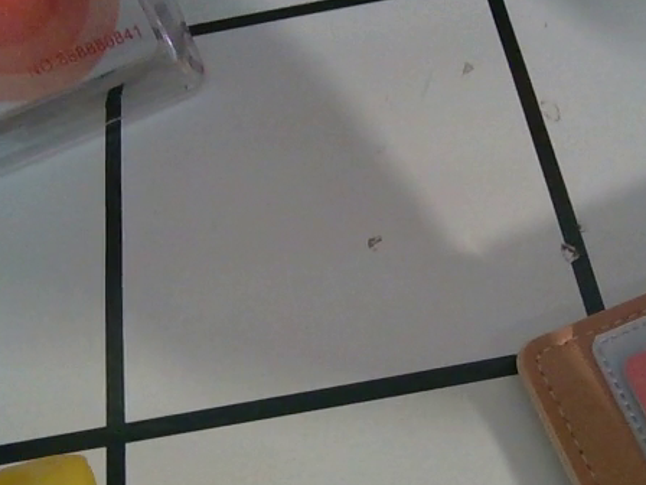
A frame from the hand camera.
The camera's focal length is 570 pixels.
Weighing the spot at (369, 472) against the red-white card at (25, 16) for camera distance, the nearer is the spot at (369, 472).
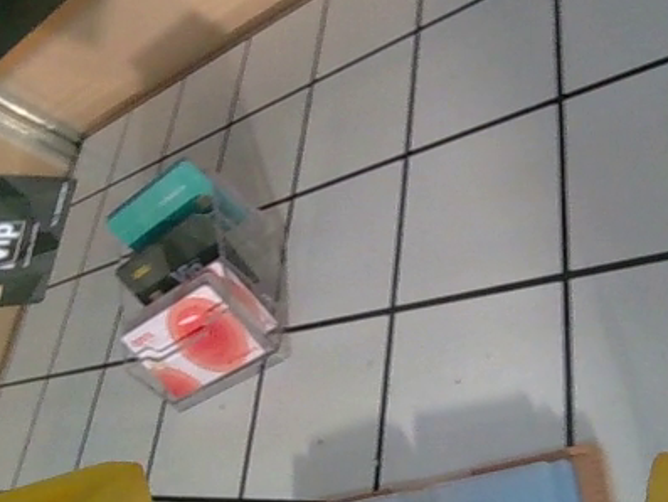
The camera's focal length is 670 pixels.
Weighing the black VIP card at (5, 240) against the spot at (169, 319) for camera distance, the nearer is the black VIP card at (5, 240).
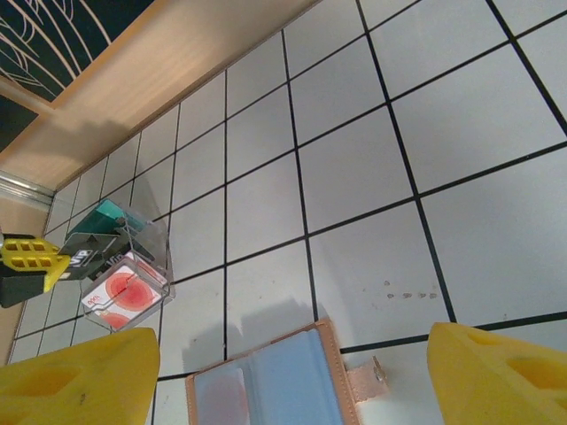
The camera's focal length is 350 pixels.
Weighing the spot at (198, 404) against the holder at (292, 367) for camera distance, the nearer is the holder at (292, 367).
